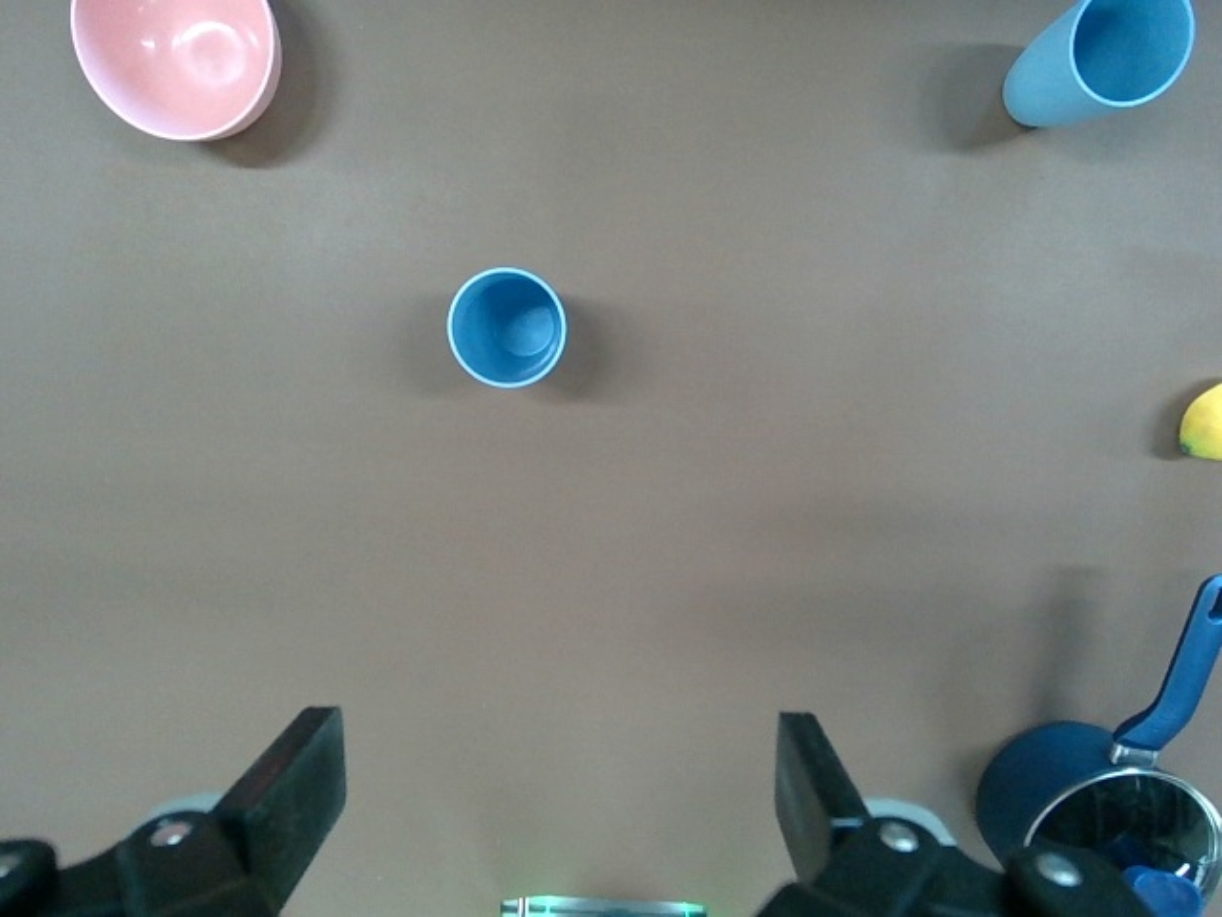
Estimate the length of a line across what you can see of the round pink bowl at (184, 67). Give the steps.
Actual size ≈ 13.4 cm
Opposite edges: (83, 70), (279, 70)
Size in pixels = 279 - 83 = 196 px
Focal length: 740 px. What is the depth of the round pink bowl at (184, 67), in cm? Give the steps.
Depth = focal length · actual size / size in pixels = 740 · 13.4 / 196 = 50.6 cm
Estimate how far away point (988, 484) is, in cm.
62.3
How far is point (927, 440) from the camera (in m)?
0.615
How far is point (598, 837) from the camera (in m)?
0.689
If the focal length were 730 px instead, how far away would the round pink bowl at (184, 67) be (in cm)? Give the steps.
Depth = focal length · actual size / size in pixels = 730 · 13.4 / 196 = 49.9 cm
